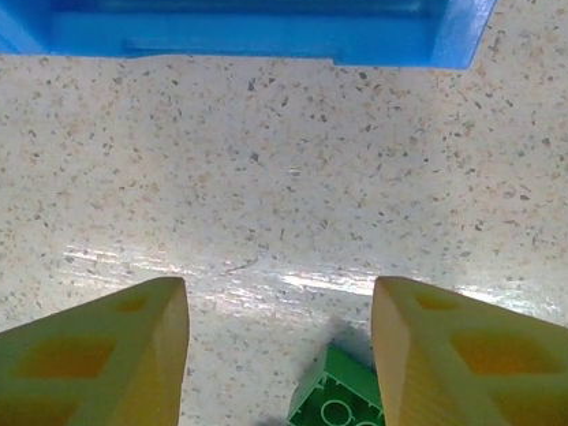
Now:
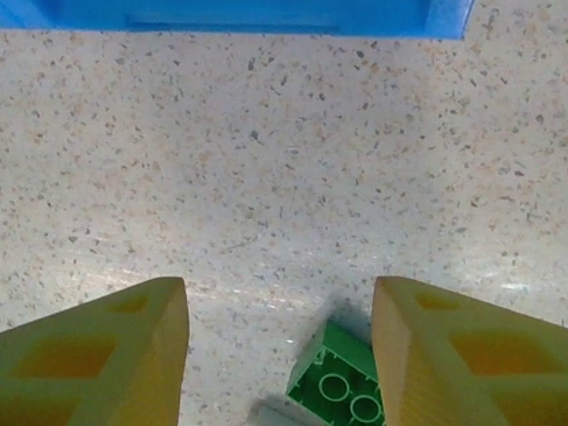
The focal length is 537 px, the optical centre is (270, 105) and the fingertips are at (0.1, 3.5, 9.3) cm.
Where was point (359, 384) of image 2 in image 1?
[361, 410]
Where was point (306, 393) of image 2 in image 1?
[308, 419]
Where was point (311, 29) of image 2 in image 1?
[314, 56]
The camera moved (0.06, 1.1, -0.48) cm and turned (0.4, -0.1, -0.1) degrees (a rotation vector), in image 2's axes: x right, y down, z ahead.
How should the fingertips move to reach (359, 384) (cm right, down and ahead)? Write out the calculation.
In image 1: (361, 410)
Lens distortion: small
Corrected for the turn = (361, 410) rotated by (-0.4, 0.1, 0.1) degrees = (362, 415)
Shift in y = 415 − 384 = 31 px
Pixels from centre = 415 − 105 = 310 px
Depth = (focal length × move down − pixels from centre × move ahead) / shift = (537 × 1.1 − 310 × (-0.48)) / 31 = (590.7 − (-148.8)) / 31 = 739.5 / 31 = 23.9 cm
Right of the camera ≈ 4.0 cm
Down from the camera ≈ 12.6 cm
From the fingertips = (right, down, depth) − fingertips = (4.0, 12.6, 23.9) − (0.1, 3.5, 9.3) = (3.9, 9.1, 14.6) cm
Between the fingers? no
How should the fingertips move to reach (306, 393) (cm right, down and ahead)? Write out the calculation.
In image 1: (308, 419)
Lens distortion: small
Corrected for the turn = (308, 419) rotated by (-0.4, 0.1, 0.1) degrees = (309, 424)
Shift in y = 424 − 393 = 31 px
Pixels from centre = 424 − 105 = 319 px
Depth = (focal length × move down − pixels from centre × move ahead) / shift = (537 × 1.1 − 319 × (-0.48)) / 31 = (590.7 − (-153.12)) / 31 = 743.82 / 31 = 24.0 cm
Right of the camera = (x − centre x) × depth / focal length = (306 − 270) × 24.0 / 537 = 1.6 cm
Down from the camera = (y − centre y) × depth / focal length = (393 − 105) × 24.0 / 537 = 12.9 cm
From the fingertips = (right, down, depth) − fingertips = (1.6, 12.9, 24.0) − (0.1, 3.5, 9.3) = (1.5, 9.4, 14.7) cm
Between the fingers? no
